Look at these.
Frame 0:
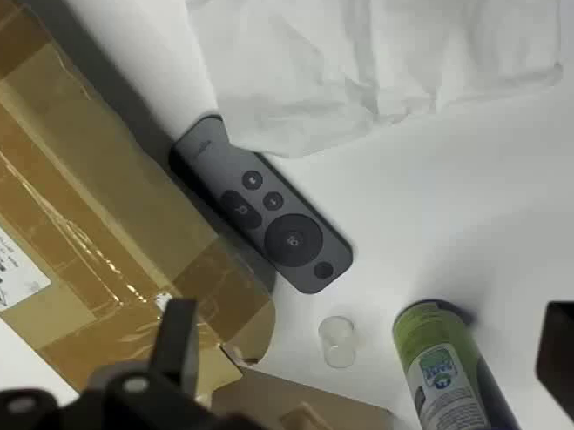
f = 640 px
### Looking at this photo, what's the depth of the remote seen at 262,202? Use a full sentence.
The estimated depth of the remote seen at 262,202 from the camera is 16.3 in.

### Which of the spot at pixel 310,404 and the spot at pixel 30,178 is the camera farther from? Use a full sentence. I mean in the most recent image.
Of the spot at pixel 310,404 and the spot at pixel 30,178, the more remote from the camera is the spot at pixel 310,404.

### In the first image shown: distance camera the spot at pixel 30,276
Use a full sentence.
Seen from the camera, the spot at pixel 30,276 lies at a depth of 14.6 in.

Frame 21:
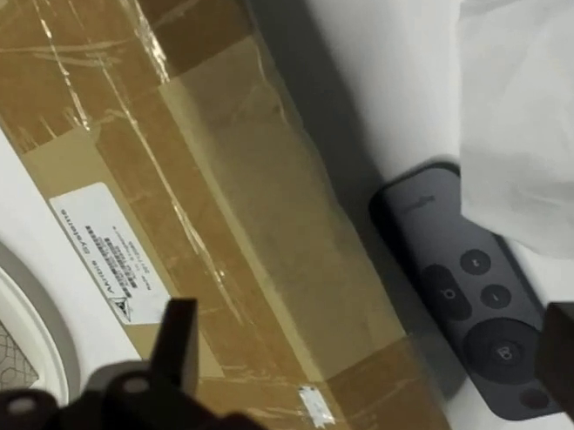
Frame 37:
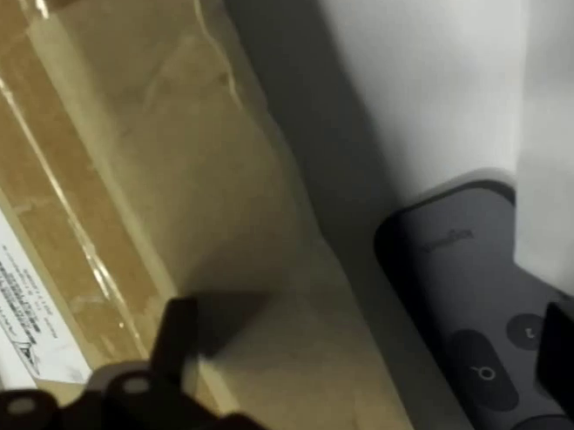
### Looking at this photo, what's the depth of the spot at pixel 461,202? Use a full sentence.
Along the camera's viewing axis, the spot at pixel 461,202 is 7.5 in out.

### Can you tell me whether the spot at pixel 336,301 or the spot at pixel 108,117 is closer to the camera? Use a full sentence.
Of the spot at pixel 336,301 and the spot at pixel 108,117, the shallower in depth is the spot at pixel 108,117.

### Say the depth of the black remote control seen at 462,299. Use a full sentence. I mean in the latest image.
The black remote control seen at 462,299 lies at roughly 8.0 in from the camera.

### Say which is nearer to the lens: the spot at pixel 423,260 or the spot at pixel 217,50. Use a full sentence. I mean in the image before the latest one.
Of the two, the spot at pixel 423,260 and the spot at pixel 217,50, the one nearest the camera is the spot at pixel 217,50.

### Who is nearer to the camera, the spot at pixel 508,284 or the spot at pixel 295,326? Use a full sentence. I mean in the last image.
In the comparison between the spot at pixel 508,284 and the spot at pixel 295,326, the closer to the camera is the spot at pixel 295,326.

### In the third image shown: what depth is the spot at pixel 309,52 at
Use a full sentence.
Measured from the camera, the spot at pixel 309,52 is 7.7 in away.

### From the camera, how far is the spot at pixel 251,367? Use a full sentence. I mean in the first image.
The distance between the lens and the spot at pixel 251,367 is 18.5 in.

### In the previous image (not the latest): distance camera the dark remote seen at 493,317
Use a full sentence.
Relative to the camera, the dark remote seen at 493,317 sits at a depth of 12.1 in.

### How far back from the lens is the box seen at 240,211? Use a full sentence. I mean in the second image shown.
Judging by eye, the box seen at 240,211 is 9.7 in from the camera.

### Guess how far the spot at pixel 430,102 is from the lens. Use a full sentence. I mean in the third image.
The spot at pixel 430,102 has a depth from the camera of 7.4 in.

